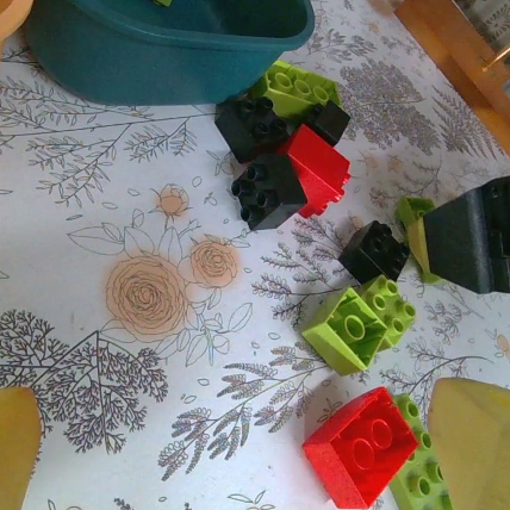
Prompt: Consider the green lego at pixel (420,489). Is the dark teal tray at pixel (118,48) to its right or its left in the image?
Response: left

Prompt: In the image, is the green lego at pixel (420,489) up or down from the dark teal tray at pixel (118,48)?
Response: down

